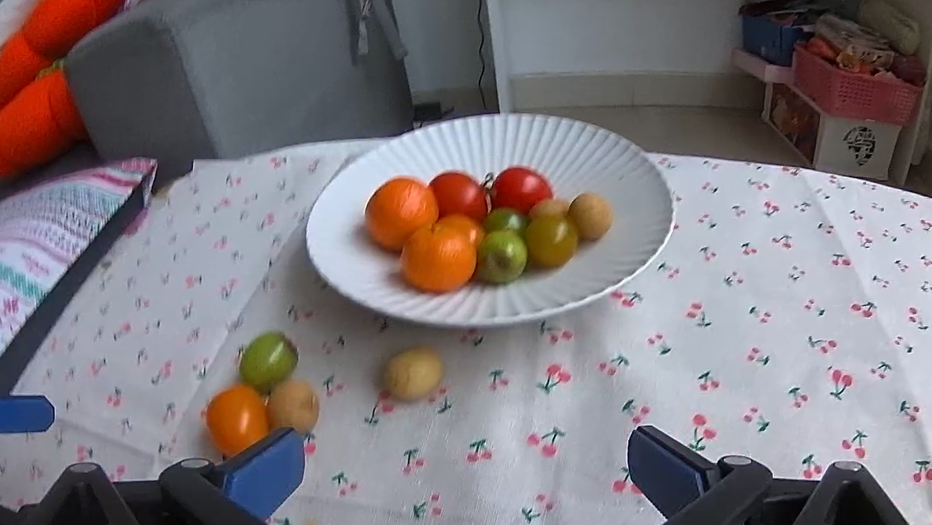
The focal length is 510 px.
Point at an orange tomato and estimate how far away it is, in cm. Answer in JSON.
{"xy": [403, 206], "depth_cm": 27.1}
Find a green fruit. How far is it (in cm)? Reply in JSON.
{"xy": [502, 253], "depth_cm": 25.3}
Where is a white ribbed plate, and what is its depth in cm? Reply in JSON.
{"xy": [579, 157], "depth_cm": 32.6}
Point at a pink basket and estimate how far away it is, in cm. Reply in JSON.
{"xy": [842, 95], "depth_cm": 76.2}
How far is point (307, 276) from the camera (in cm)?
32.4
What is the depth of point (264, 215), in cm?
39.0
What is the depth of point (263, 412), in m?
0.230
